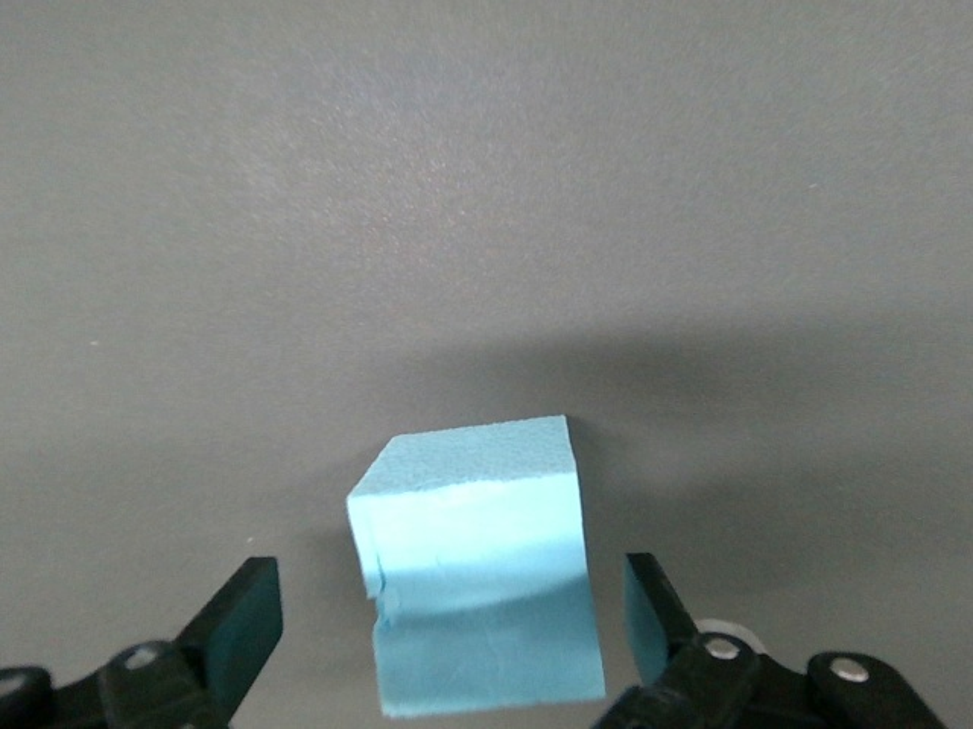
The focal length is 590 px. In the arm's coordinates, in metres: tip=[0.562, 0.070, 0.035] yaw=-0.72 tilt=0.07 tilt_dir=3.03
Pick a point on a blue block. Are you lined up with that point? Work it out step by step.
Blue block: pixel (479, 585)
Going straight down, the gripper lands at: (454, 593)
Gap right in the image ~ 0.009 m
Gap up in the image ~ 0.015 m
Image right, in the arm's axes = (cos(yaw), sin(yaw)) = (cos(-0.72), sin(-0.72)) = (0.752, -0.659)
Image up, in the arm's axes = (-sin(yaw), cos(yaw)) = (0.659, 0.752)
Move = gap right * image right + gap up * image up = 0.009 * (0.752, -0.659) + 0.015 * (0.659, 0.752) = (0.017, 0.005) m
Goal = tip + move = (0.562, 0.070) + (0.017, 0.005) = (0.579, 0.075) m
Distance to move = sqrt(0.017**2 + 0.005**2) = 0.018 m
Lined up (within 0.02 m)? 0.018 < 0.02, so yes
